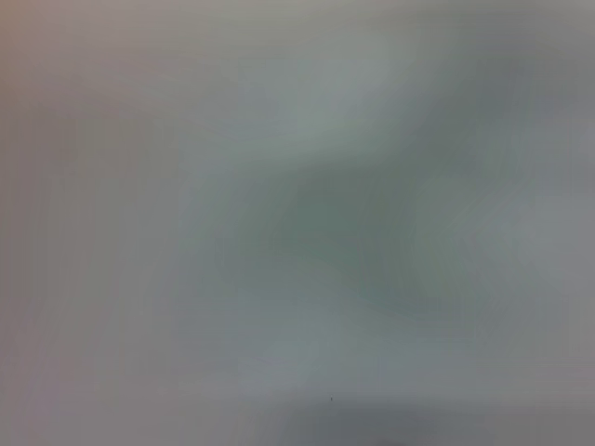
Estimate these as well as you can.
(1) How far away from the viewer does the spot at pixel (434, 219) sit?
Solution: 9.2 inches
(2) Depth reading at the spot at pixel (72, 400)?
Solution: 8.6 inches
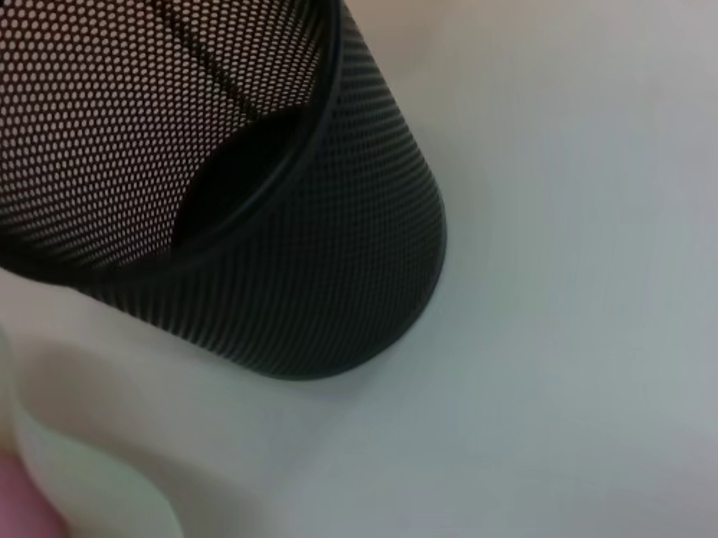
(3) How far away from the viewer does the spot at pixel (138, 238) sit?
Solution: 9.1 inches
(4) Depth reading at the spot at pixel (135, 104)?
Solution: 8.7 inches
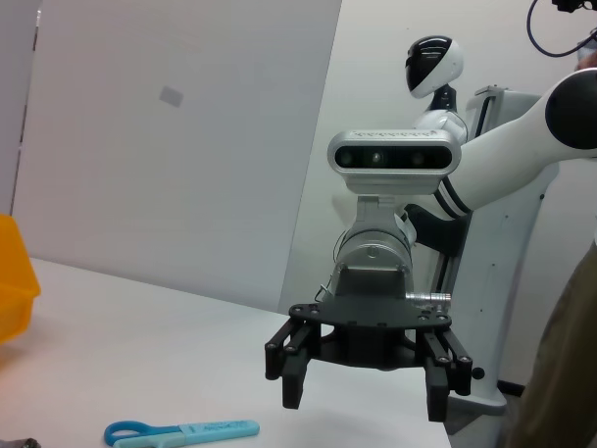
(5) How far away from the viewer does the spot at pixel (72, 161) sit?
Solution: 33.0 inches
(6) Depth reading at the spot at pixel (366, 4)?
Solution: 97.7 inches
